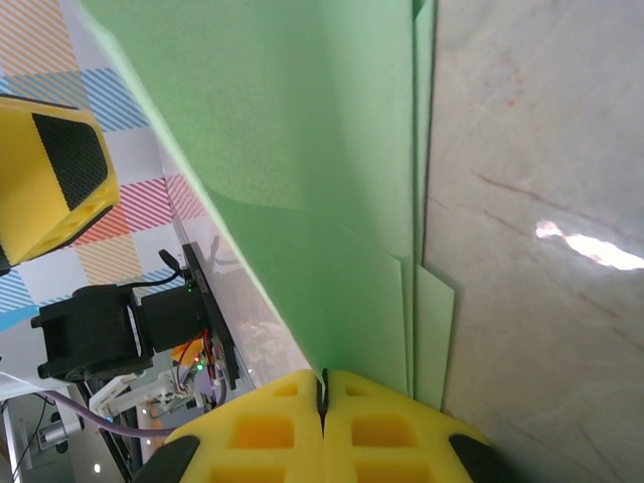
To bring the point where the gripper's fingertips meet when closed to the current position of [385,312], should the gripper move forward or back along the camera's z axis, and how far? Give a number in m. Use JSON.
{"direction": "back", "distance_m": 0.021}

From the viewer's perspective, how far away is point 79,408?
366mm

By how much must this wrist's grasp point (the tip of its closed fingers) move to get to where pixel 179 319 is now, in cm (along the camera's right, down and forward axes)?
(-14.4, 4.4, 31.4)

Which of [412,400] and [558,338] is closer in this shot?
[558,338]

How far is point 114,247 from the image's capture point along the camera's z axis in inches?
26.38

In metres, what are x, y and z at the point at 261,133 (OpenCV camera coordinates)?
(-0.009, -0.018, 0.065)

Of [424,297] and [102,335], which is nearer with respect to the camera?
[424,297]

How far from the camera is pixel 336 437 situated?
62 mm

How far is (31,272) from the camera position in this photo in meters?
0.617

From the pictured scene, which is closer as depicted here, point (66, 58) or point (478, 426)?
point (478, 426)

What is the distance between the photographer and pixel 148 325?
1.300 feet

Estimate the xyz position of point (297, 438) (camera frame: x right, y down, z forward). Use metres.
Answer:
(-0.003, 0.031, 0.062)

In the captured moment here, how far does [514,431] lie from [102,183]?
0.381ft

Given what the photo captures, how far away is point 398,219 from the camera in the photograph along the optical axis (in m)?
0.062

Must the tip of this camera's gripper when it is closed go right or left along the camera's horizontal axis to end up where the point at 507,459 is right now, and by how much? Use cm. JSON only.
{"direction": "right", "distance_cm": 2.7}

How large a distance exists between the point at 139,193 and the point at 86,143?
591mm

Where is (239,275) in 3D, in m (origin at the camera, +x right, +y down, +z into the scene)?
(-0.044, 0.018, 0.226)

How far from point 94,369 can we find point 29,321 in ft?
0.242

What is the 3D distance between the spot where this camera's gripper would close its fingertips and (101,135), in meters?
0.092

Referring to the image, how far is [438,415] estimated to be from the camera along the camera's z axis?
0.067m

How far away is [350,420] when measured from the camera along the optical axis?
67 millimetres

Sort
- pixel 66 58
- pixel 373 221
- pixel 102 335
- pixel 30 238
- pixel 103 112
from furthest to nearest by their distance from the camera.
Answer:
pixel 103 112 > pixel 66 58 > pixel 102 335 > pixel 30 238 > pixel 373 221

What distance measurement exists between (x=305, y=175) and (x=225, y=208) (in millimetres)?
15

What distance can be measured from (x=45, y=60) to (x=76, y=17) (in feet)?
0.231

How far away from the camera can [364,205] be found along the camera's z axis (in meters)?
0.067

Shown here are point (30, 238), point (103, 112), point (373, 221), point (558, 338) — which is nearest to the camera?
point (558, 338)

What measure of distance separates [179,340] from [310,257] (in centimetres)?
38.2
